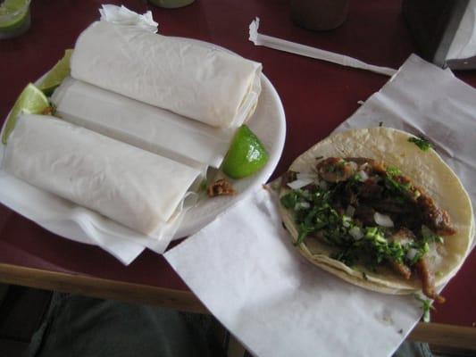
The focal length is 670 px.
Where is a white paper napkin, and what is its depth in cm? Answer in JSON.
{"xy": [128, 17], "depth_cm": 60.1}
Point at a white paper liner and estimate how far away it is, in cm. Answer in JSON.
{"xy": [142, 124], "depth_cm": 52.7}
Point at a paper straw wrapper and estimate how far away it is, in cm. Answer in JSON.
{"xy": [310, 51], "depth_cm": 62.4}
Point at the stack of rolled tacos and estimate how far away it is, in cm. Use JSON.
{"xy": [135, 124], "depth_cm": 52.7}
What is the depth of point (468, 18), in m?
0.548
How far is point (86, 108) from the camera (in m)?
0.539
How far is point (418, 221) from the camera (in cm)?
48.7
